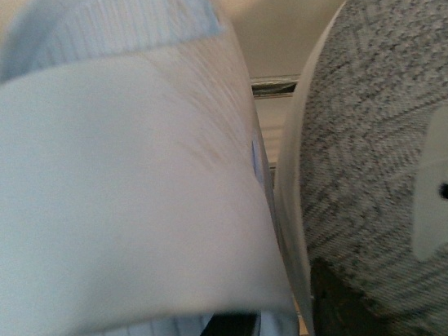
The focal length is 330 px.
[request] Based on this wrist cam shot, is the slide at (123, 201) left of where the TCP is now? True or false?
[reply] true
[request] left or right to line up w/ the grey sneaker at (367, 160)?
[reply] right
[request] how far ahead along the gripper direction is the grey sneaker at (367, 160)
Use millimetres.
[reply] about 11 mm
